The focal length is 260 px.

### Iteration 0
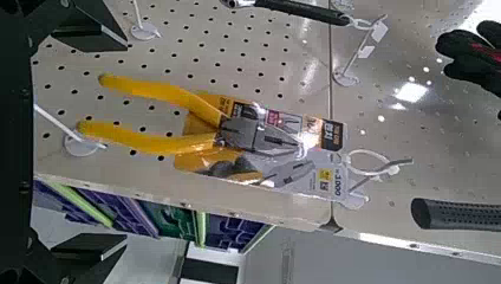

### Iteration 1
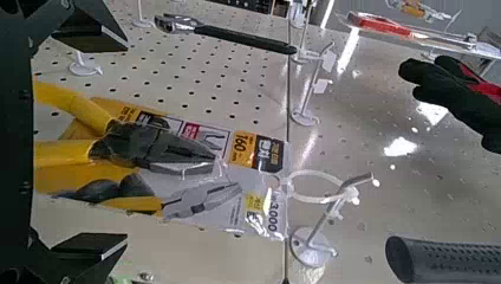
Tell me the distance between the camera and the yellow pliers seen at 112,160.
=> ~13.4 cm
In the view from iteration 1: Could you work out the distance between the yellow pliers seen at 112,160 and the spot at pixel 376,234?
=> ~21.8 cm
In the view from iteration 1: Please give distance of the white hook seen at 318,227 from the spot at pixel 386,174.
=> ~14.9 cm
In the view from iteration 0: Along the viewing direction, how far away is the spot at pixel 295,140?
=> ~19.9 cm
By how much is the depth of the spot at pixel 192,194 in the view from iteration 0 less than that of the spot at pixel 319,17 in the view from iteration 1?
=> 552.4 cm
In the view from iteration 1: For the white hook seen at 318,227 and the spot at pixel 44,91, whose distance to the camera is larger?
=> The white hook seen at 318,227
